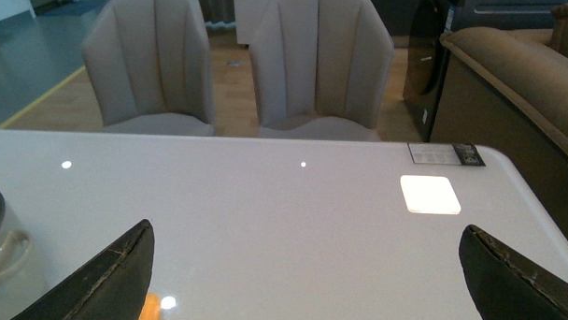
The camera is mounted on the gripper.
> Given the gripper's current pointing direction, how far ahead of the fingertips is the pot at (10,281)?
18 centimetres
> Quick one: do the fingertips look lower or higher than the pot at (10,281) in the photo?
higher
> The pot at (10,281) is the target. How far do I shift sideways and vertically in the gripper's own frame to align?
left 28 centimetres / down 23 centimetres
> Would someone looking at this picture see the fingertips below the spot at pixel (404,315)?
no
